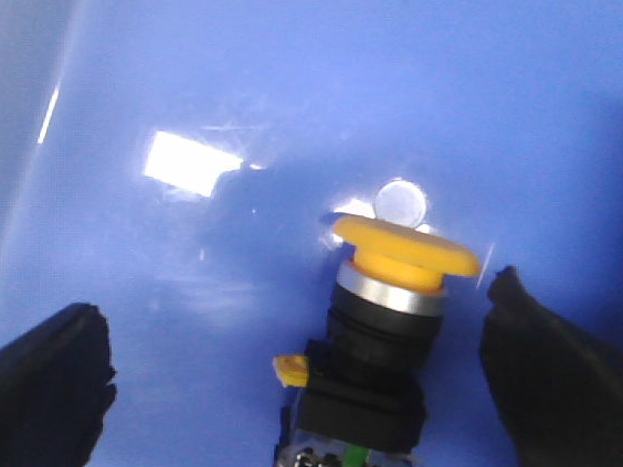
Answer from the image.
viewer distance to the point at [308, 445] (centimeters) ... 13.8
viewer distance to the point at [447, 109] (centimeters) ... 15.7
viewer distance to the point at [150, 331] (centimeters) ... 16.1
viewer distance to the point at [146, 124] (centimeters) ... 15.6
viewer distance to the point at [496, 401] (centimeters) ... 11.0
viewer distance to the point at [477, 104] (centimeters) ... 15.7
